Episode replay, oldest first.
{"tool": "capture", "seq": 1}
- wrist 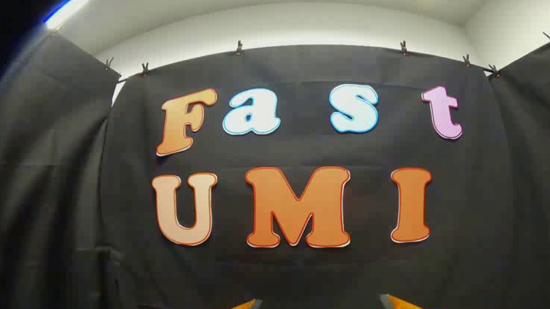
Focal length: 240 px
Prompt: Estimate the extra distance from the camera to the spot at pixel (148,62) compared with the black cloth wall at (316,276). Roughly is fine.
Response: 421 millimeters

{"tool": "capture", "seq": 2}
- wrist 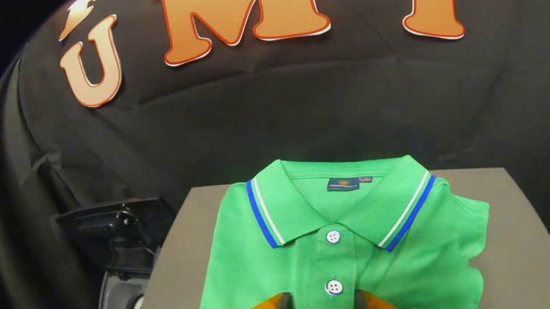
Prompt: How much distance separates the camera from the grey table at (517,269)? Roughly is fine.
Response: 91 millimeters

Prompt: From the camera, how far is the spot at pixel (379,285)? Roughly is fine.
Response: 115 millimeters

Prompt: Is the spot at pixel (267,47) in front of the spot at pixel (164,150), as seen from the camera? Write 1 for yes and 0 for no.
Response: 1

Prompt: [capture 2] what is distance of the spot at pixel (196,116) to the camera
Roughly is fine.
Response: 623 millimeters

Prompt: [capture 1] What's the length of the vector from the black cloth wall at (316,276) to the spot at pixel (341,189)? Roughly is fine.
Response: 387 millimeters

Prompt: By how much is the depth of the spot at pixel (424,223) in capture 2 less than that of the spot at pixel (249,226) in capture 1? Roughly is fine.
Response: 700 millimeters

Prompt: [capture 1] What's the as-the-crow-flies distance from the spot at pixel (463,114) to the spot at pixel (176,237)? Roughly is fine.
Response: 1415 millimeters

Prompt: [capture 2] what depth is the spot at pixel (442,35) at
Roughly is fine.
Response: 403 millimeters

